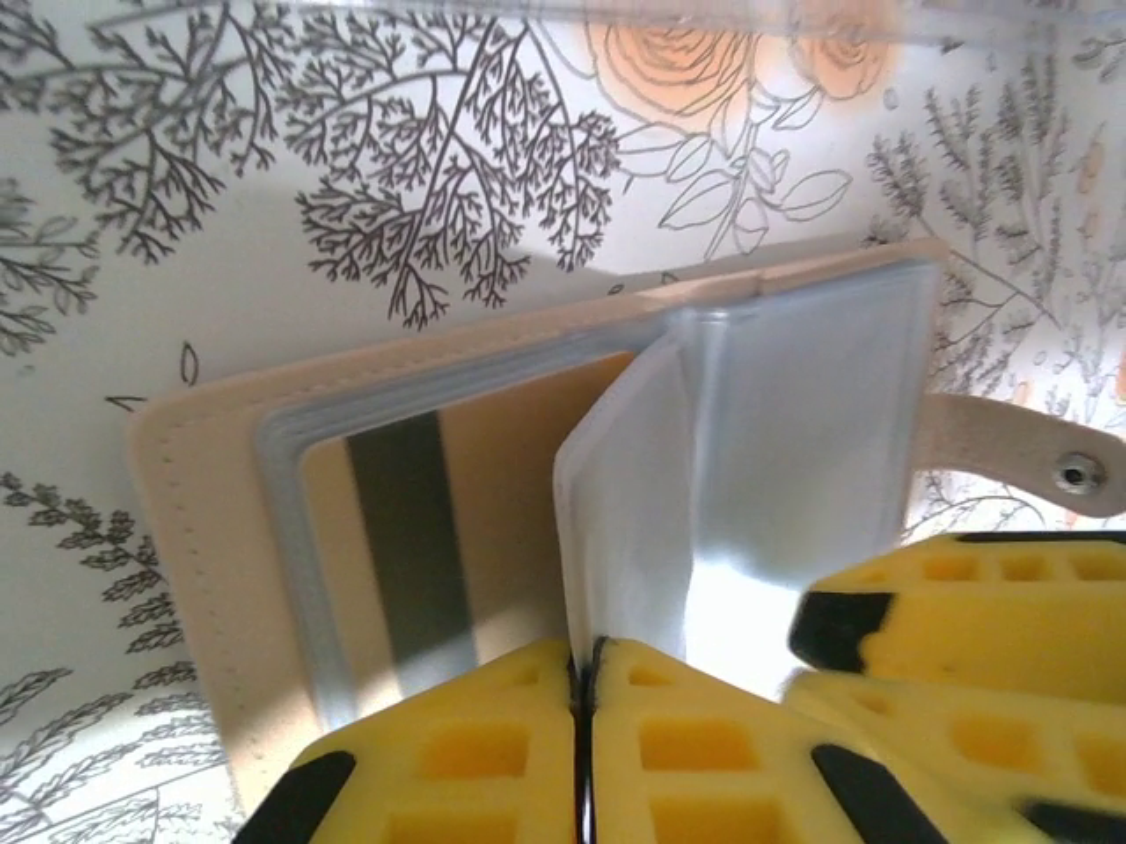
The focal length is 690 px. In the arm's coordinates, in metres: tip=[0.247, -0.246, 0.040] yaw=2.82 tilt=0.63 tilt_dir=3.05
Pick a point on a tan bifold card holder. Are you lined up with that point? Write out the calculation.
Tan bifold card holder: pixel (646, 465)
Spot straight below the gripper: (518, 616)
Gap right in the image ≈ 0.021 m
Gap up in the image ≈ 0.022 m
Image right, in the arm's axes = (cos(yaw), sin(yaw)) = (cos(2.82), sin(2.82)) = (-0.949, 0.316)
Image up, in the arm's axes = (-sin(yaw), cos(yaw)) = (-0.316, -0.949)
Move = gap right · image right + gap up · image up = 0.021 · (-0.949, 0.316) + 0.022 · (-0.316, -0.949) = (-0.027, -0.014) m
Goal = tip + move = (0.247, -0.246) + (-0.027, -0.014) = (0.220, -0.260) m
Distance to move = √((-0.027)² + (-0.014)²) = 0.030 m
Lined up (within 0.02 m)? 0.030 ≥ 0.02, so no
